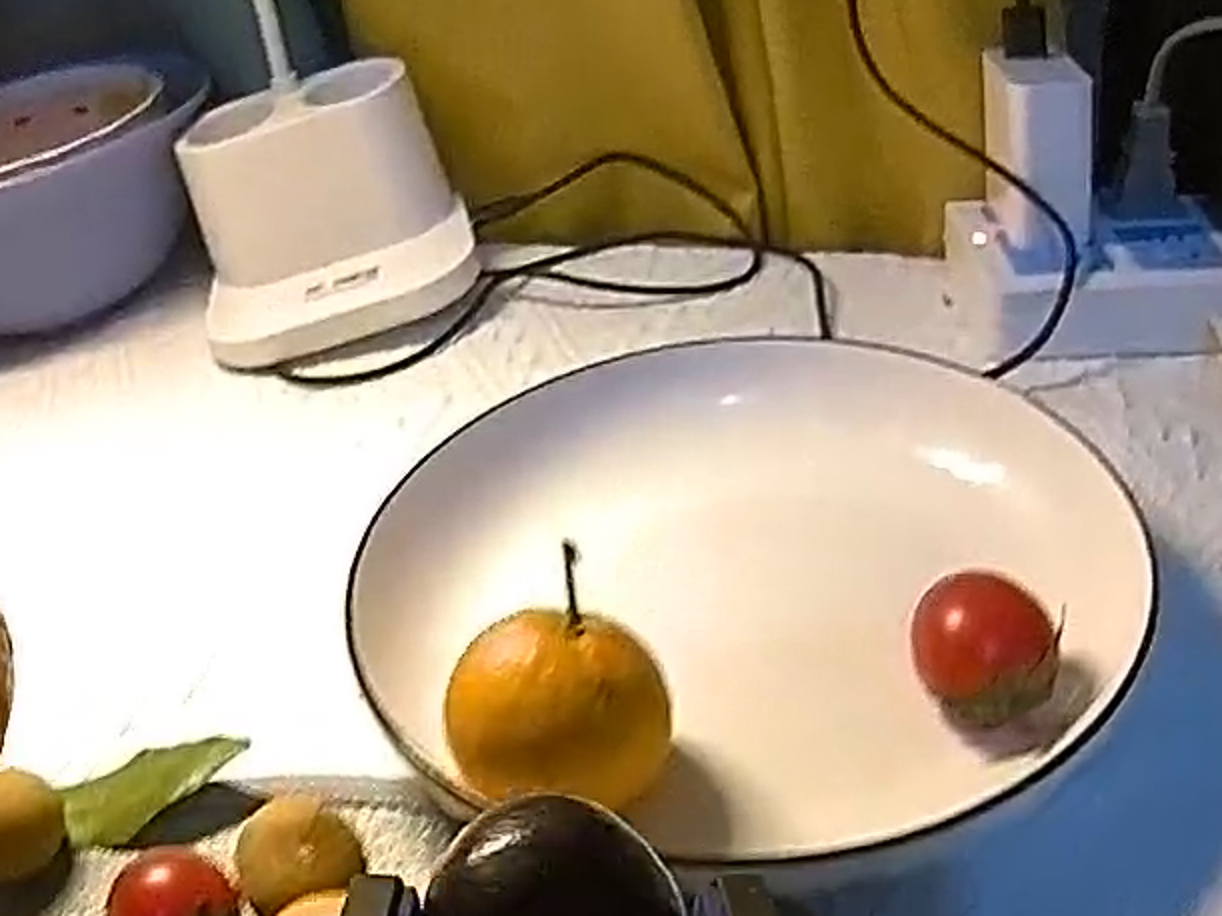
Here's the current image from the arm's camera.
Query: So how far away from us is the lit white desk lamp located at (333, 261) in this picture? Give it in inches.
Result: 17.3 inches.
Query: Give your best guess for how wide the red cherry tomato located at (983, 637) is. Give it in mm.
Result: 29 millimetres.
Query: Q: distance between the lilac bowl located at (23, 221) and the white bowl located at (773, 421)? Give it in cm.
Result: 27.7 centimetres.
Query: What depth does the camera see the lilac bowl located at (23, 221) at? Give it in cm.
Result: 40.3 centimetres.
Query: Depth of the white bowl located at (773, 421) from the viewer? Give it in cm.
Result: 32.4 centimetres.
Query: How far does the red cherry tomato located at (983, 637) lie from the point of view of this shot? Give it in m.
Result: 0.233 metres.
